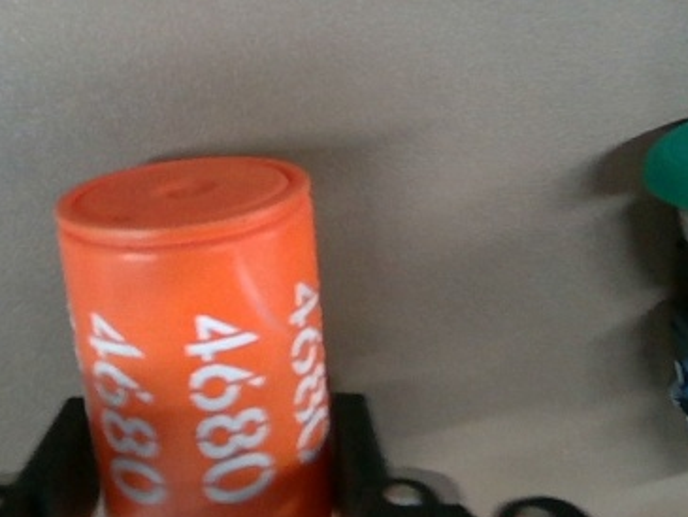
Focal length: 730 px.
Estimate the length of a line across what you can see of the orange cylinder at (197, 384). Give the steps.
Real size: about 4.4 cm
Edge pixels: (85, 397), (327, 371)
Size in pixels = sqrt((327 - 85)^2 + (397 - 371)^2) = 243 px
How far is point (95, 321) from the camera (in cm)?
12.3
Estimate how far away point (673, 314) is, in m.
0.16
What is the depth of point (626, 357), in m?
0.16
